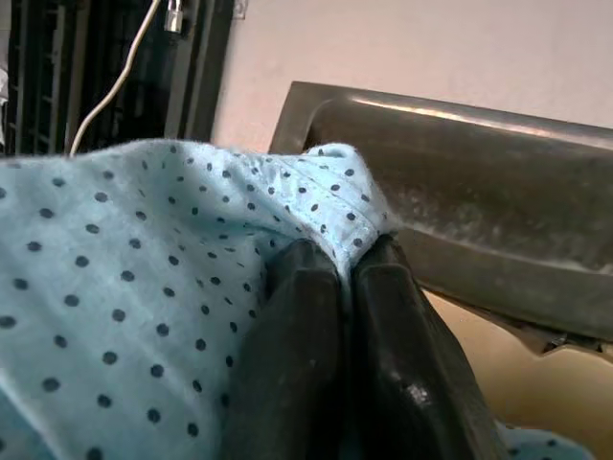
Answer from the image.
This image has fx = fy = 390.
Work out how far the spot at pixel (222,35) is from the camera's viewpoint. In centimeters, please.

approximately 72.6cm

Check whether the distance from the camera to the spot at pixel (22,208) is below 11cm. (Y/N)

Y

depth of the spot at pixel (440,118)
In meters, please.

approximately 0.345m

